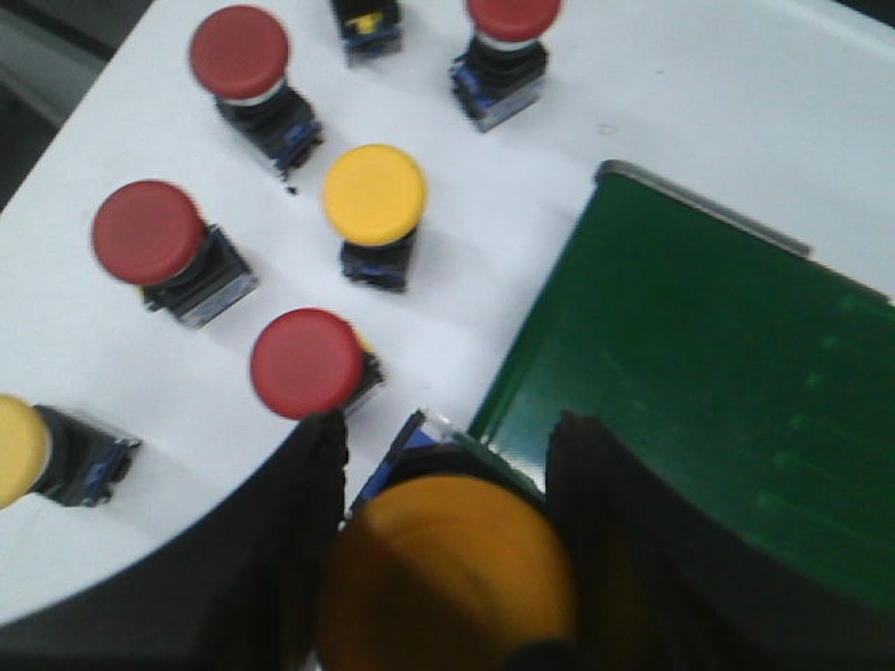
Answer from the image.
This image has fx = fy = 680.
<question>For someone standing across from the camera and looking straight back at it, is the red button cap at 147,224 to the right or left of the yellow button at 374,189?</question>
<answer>right</answer>
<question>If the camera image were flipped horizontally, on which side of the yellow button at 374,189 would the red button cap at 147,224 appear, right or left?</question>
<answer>right</answer>
